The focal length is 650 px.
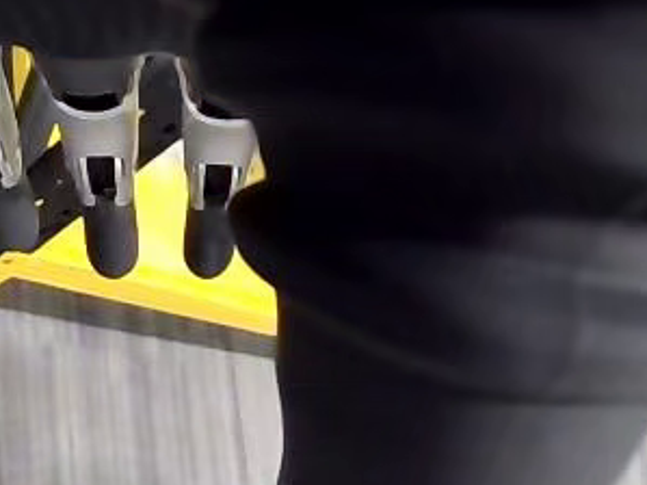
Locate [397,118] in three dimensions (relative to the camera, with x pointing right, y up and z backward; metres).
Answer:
(0.005, 0.009, -0.052)

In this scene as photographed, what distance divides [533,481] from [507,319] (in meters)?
0.017

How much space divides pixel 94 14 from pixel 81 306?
2.371 ft

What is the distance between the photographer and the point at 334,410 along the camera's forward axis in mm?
62

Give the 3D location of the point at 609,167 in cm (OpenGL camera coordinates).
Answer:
(2.0, 0.5, -5.0)

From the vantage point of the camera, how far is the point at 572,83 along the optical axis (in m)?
0.049

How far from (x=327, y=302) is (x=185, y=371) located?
0.804 meters

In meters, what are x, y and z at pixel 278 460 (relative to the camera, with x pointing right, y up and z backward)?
(-0.065, -0.311, -0.899)

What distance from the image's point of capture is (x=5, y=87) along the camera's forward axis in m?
0.136

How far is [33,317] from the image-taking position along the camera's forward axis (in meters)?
0.686

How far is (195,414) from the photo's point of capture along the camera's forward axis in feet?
2.667

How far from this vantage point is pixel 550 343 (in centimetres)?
5.2

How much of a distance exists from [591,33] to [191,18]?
0.118 ft

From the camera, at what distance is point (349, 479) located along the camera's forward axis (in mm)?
64

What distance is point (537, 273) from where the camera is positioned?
0.171 ft

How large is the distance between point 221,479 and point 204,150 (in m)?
0.745

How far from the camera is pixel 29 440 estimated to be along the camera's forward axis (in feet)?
2.056
